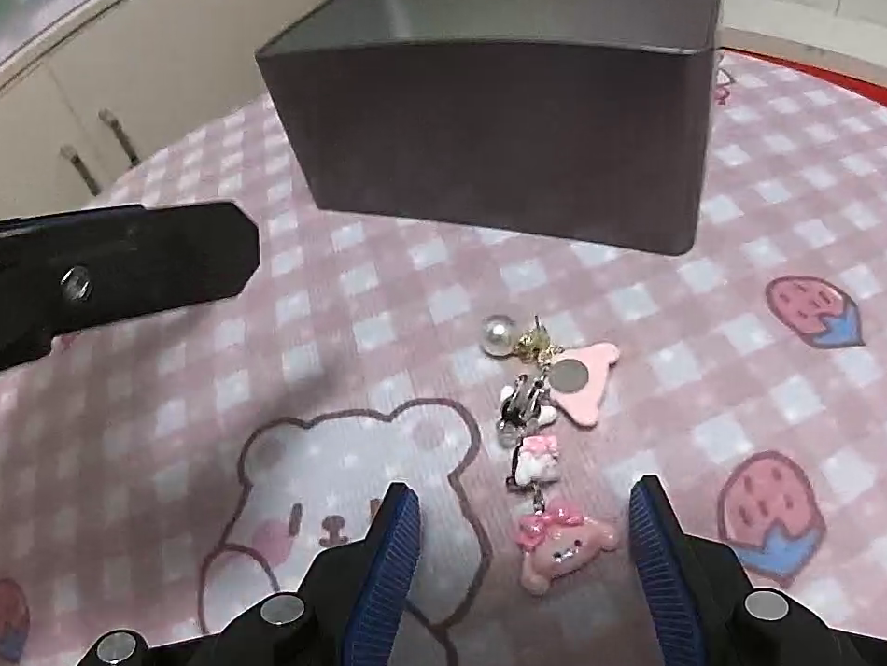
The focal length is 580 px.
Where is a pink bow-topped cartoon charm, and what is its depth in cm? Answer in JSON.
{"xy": [557, 542], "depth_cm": 12.8}
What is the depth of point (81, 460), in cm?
15.4
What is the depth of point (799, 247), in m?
0.173
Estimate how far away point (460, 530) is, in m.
0.132
